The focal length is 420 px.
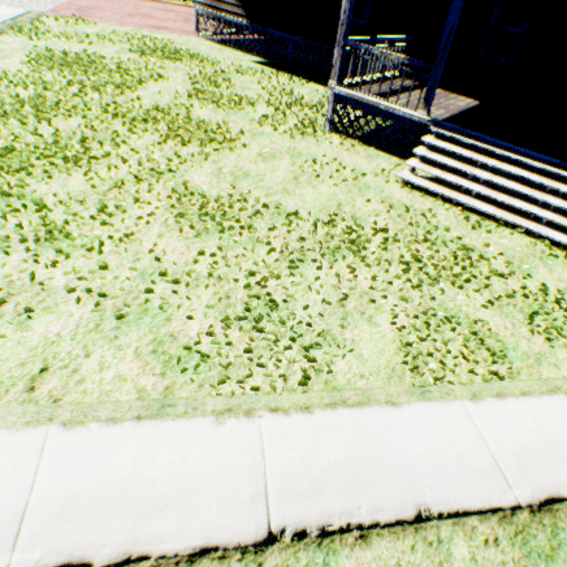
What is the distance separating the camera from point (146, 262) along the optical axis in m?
5.88

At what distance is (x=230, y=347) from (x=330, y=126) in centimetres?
861

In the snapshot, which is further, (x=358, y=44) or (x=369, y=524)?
(x=358, y=44)

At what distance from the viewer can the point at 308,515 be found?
3.19m

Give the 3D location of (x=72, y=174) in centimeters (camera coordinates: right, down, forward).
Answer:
(-353, -179, 757)

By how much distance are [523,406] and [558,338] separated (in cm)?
180

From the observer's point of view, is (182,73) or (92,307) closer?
(92,307)

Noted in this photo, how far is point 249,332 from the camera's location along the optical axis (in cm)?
498

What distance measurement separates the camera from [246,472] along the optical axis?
3443 millimetres

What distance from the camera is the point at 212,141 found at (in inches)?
385

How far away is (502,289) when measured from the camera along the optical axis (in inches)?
251

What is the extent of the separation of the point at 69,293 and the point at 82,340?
0.84m

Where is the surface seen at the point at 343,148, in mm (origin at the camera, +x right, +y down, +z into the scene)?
(1550, -3314, 10672)

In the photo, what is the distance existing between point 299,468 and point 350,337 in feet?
6.47

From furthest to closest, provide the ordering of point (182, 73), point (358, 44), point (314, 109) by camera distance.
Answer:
point (182, 73) > point (314, 109) > point (358, 44)

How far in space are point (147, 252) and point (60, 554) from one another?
3.95 m

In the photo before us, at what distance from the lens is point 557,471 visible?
3703 millimetres

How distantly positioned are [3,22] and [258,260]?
15306 mm

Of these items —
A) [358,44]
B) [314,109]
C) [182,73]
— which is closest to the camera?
[358,44]

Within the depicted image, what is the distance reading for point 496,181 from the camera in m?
8.55

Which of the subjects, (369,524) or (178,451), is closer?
(369,524)

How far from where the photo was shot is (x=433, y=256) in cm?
680

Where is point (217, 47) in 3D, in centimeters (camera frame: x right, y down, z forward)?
(-259, -956, 1838)
